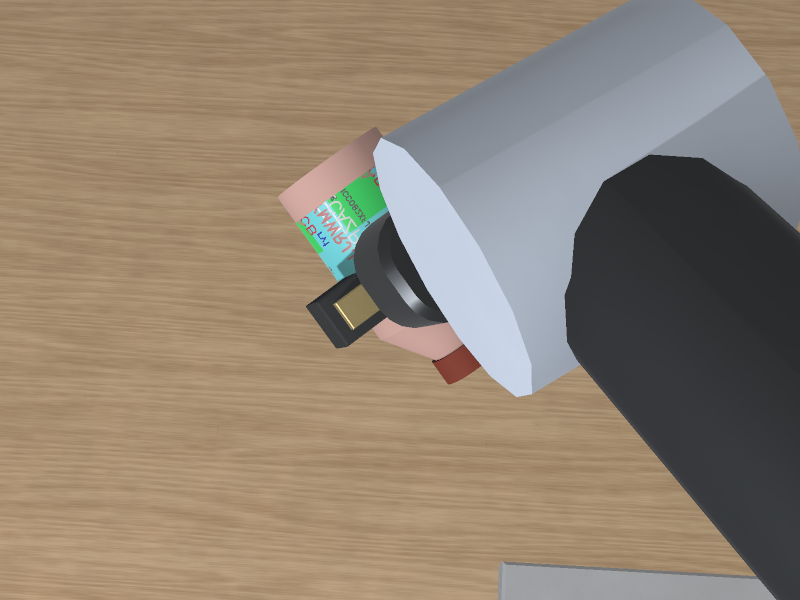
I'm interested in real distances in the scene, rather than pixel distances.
What distance separates the spot at <769, 36> from the spot at <674, 409>?
156 cm.
ok so the spot at <490, 122> and the spot at <724, 17>, which one is further away from the camera in this shot
The spot at <724, 17>.
Depth check: is the spot at <769, 36> in front of the spot at <635, 215> from the camera's point of view?
No.
